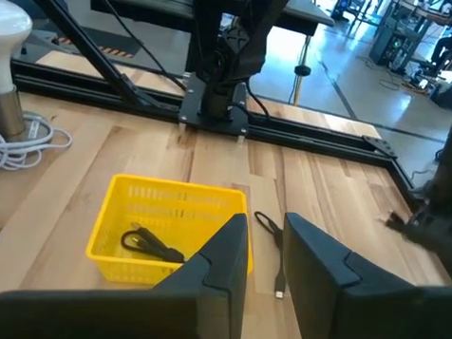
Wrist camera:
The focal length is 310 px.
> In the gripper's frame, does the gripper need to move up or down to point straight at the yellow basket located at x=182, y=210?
down
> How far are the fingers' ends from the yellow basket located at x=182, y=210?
roughly 282 mm
